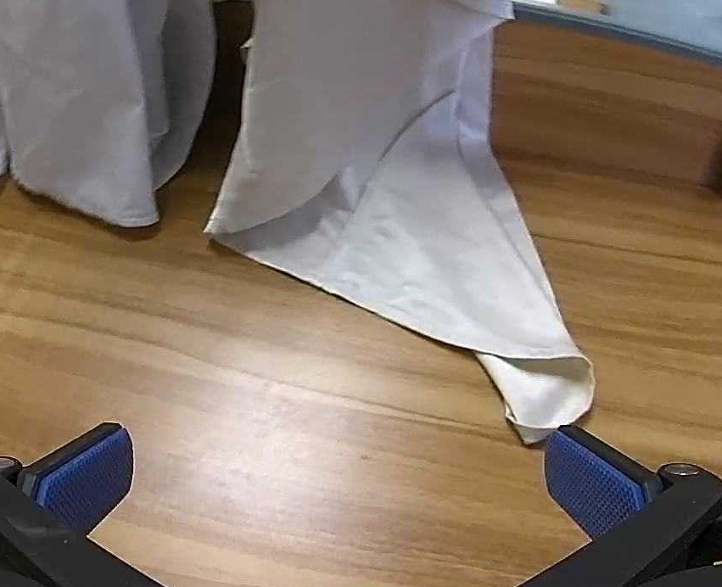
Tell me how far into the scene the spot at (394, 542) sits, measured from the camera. That's 0.32 m.
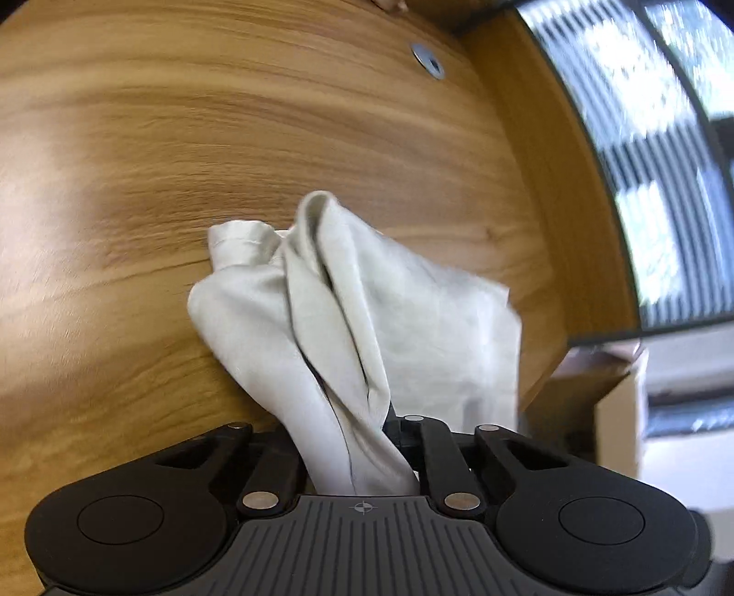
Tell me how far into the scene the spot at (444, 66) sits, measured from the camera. That's 0.35 m.
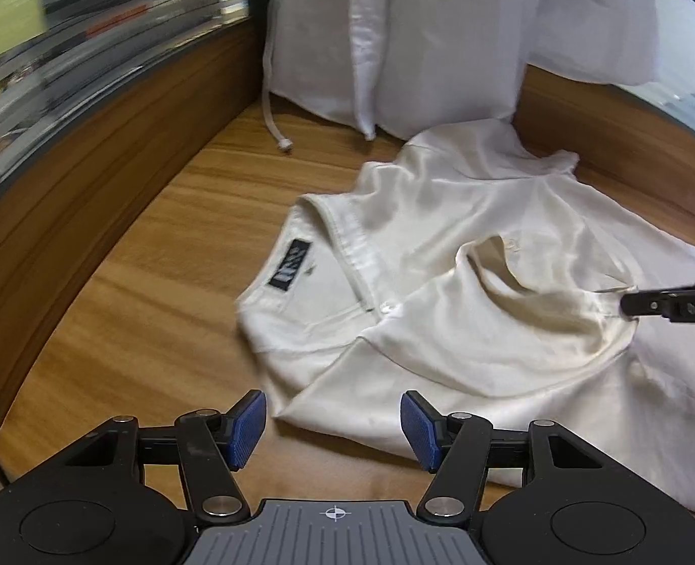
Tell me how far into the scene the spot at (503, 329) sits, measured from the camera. That's 0.27 m.
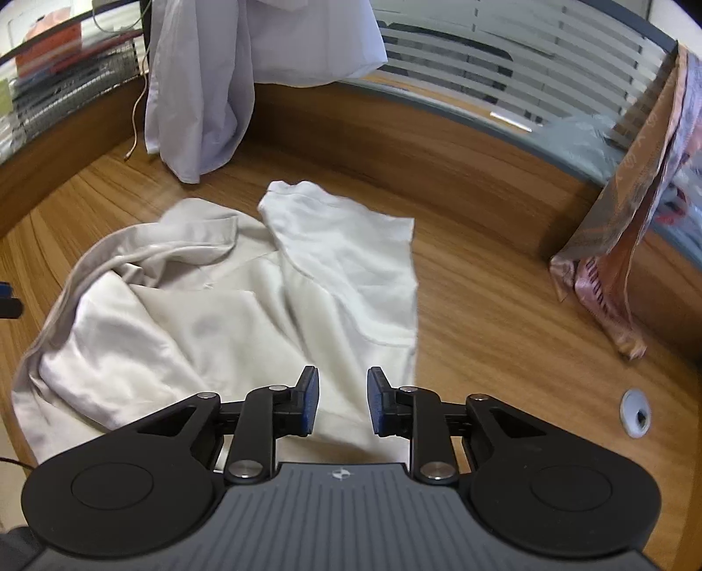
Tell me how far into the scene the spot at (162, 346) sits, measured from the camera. That's 0.26 m.
